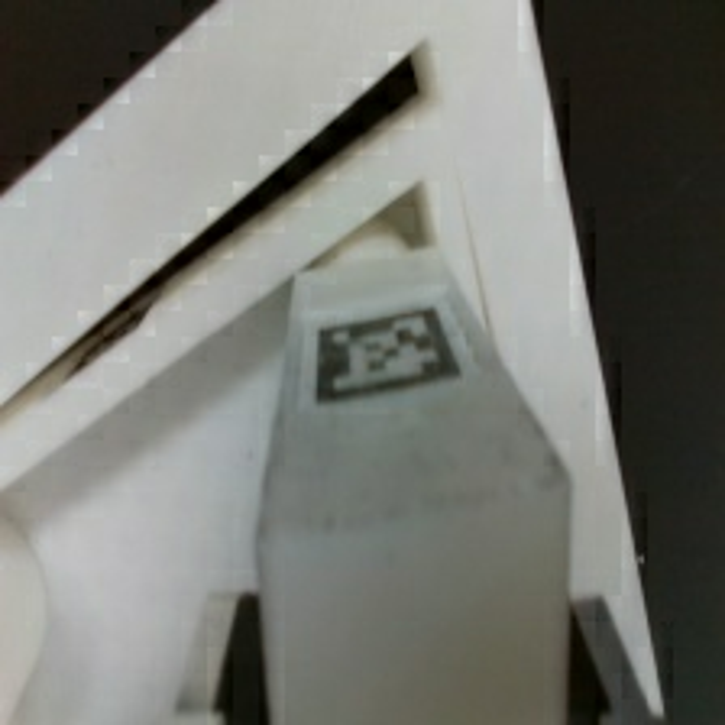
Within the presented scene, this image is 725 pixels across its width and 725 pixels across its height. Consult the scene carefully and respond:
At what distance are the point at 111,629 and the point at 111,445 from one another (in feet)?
0.107

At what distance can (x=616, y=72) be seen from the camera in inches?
5.19

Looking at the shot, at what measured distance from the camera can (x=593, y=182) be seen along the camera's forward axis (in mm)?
136

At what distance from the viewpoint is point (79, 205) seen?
0.329 ft

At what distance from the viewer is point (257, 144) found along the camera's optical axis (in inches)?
3.98

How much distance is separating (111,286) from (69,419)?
19 mm

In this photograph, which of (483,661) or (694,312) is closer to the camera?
(483,661)

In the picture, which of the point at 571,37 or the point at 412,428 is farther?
the point at 571,37

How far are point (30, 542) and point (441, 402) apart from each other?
0.130m

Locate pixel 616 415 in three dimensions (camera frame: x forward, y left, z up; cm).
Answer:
(14.9, -7.2, -1.0)

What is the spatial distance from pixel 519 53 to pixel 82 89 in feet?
0.330

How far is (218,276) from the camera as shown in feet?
0.345

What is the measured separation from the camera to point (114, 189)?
0.329 ft

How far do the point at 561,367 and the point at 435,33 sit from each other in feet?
0.163

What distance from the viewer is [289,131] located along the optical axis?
101 millimetres

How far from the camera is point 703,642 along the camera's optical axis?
0.549ft

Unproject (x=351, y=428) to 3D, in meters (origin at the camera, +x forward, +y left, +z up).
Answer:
(0.062, 0.002, -0.005)

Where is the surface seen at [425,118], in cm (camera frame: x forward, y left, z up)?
(10.3, -1.2, 2.7)

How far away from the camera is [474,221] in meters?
0.107

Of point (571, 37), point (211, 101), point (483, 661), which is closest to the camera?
point (483, 661)

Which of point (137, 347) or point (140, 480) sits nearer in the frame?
point (137, 347)

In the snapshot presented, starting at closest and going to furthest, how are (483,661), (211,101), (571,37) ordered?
1. (483,661)
2. (211,101)
3. (571,37)
